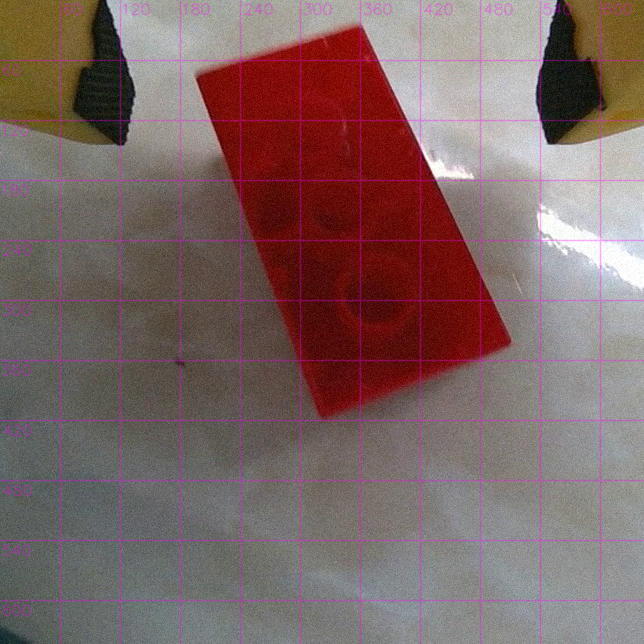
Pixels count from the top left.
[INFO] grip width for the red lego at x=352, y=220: 3.2 cm
